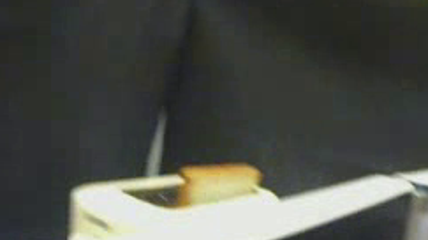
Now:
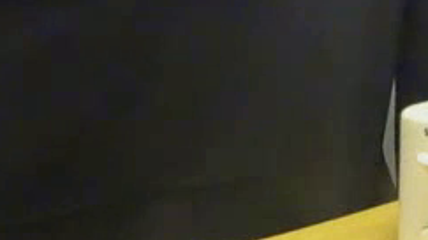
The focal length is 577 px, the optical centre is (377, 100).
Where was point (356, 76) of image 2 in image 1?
[109, 131]
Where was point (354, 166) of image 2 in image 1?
hidden
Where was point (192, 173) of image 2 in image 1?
out of view
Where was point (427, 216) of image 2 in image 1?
out of view
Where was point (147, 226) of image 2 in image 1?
out of view
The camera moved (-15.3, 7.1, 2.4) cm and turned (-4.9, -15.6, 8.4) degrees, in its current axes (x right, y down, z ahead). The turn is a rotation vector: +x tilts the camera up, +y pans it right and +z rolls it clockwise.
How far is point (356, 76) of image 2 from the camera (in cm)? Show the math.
In image 1: (109, 131)
Lens distortion: too large to triangulate
Depth by eye ≈ 97.2 cm
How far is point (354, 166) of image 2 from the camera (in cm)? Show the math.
In image 1: hidden, so can't triangulate
Depth by eye ≈ 98.5 cm
